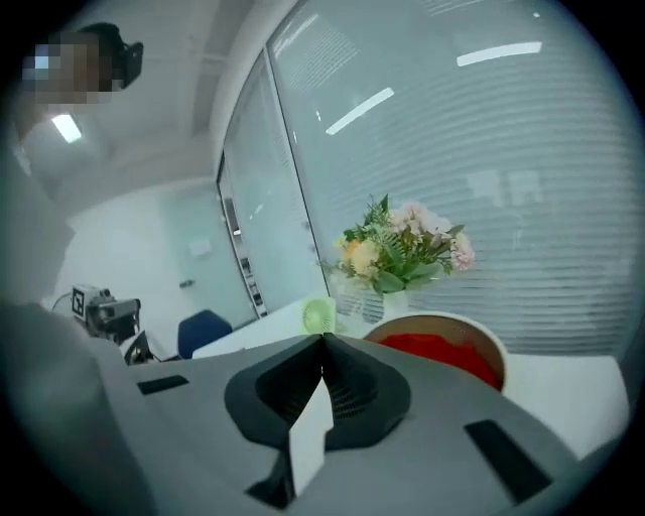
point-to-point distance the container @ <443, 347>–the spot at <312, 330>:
349 millimeters.
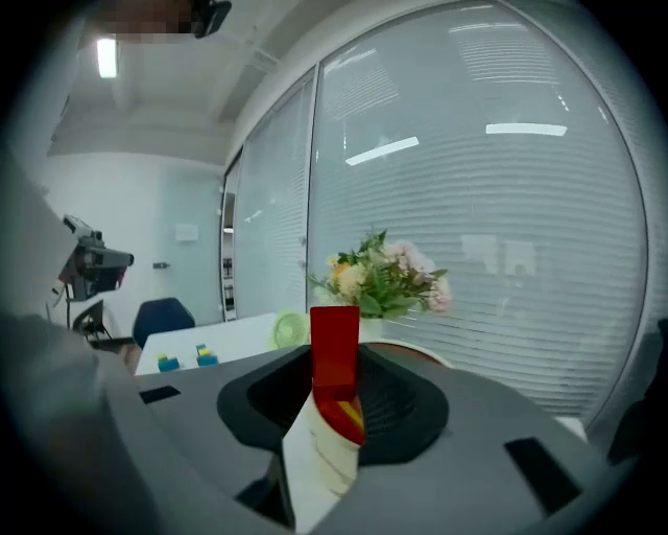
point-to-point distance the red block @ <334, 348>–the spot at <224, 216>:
2436 millimeters.
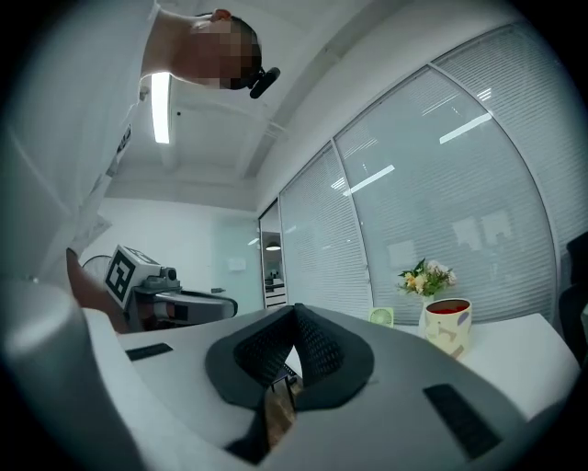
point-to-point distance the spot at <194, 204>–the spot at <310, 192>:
1989 millimeters.
